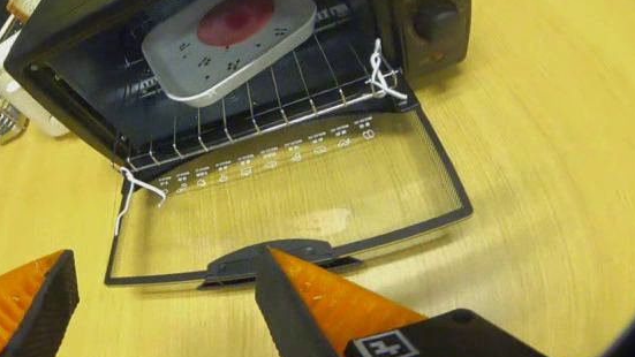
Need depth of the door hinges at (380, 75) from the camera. 0.269 m
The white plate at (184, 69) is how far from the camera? 0.304 m
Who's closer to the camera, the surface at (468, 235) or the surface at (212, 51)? the surface at (468, 235)
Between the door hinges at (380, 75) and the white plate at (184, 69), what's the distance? 0.174 m
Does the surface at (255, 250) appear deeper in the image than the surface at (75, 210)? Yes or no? no
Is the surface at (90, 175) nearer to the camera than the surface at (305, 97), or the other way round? the surface at (305, 97)
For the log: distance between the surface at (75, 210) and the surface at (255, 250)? 0.235 m
